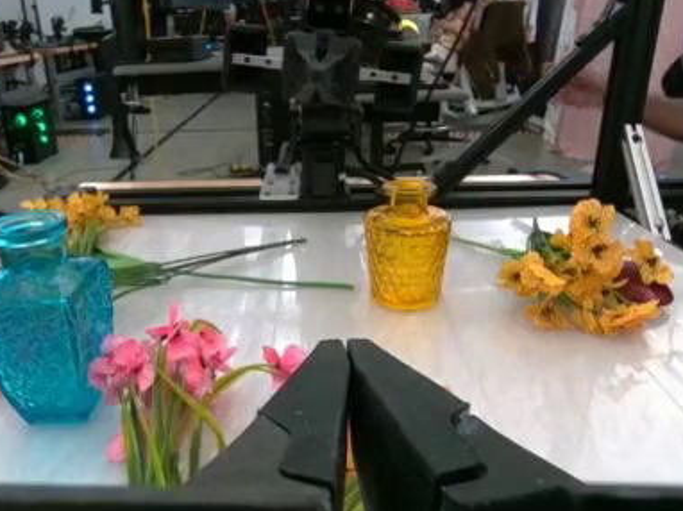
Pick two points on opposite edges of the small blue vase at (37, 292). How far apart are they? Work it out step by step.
Physical span ~ 13.1 cm
Opposite edges: (37, 211), (37, 422)
Span in pixels = 422 - 211 = 211 px
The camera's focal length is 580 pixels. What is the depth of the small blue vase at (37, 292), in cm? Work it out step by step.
Depth = focal length * physical span / span in pixels = 580 * 13.1 / 211 = 36.0 cm
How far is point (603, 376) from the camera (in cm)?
39.3
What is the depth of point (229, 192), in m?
0.793
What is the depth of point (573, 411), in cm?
36.0
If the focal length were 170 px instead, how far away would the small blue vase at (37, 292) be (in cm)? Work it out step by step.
Depth = focal length * physical span / span in pixels = 170 * 13.1 / 211 = 10.6 cm
